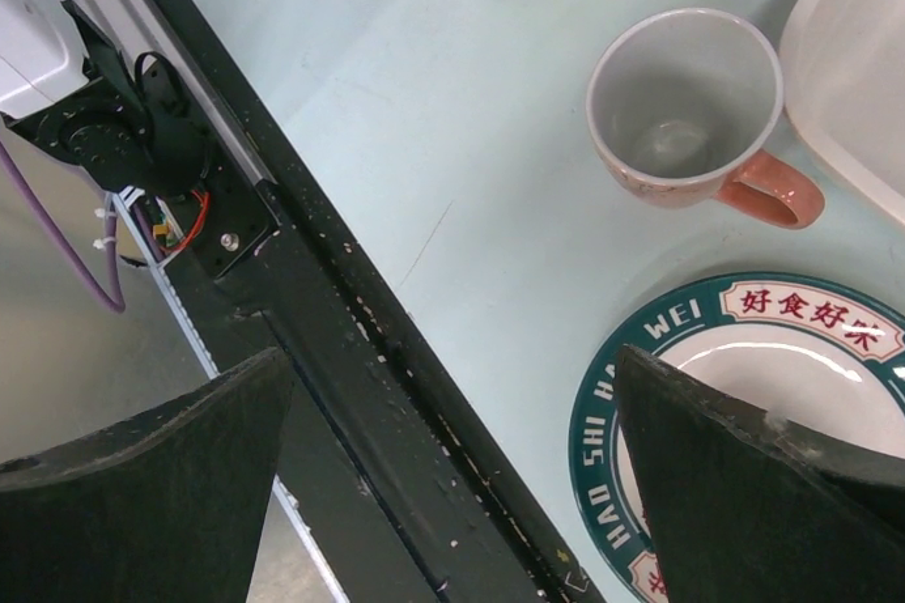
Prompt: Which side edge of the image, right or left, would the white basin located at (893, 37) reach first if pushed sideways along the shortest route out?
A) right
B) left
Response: A) right

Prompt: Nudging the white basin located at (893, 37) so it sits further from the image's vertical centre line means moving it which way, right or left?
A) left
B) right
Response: B) right

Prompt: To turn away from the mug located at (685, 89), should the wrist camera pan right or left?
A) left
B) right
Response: A) left

